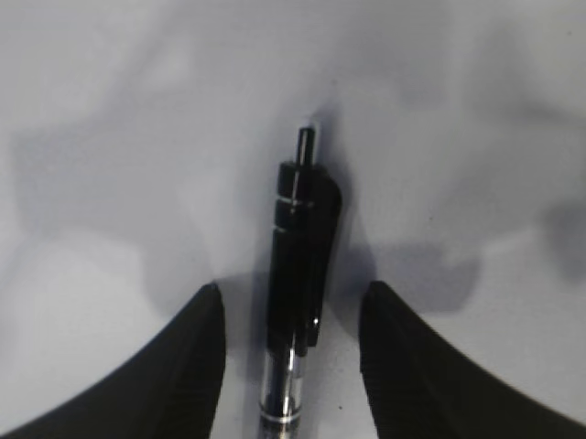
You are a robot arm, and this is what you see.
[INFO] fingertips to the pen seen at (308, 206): 0.031 m
